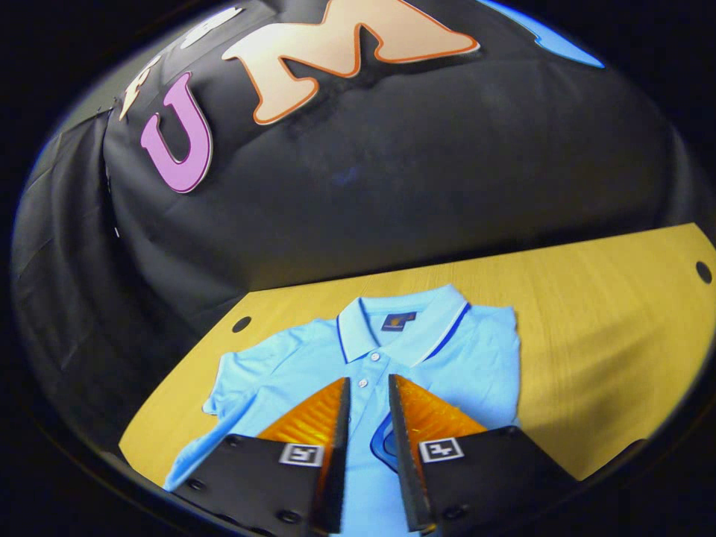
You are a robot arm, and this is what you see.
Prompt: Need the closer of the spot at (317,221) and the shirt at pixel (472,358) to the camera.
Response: the shirt at pixel (472,358)

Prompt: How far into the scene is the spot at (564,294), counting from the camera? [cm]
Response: 18.1 cm

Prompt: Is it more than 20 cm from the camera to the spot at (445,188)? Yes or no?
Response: yes

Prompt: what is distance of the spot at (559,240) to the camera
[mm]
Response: 259 mm

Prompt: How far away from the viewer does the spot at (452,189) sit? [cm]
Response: 28.1 cm

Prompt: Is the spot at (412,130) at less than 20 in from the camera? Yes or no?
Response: yes

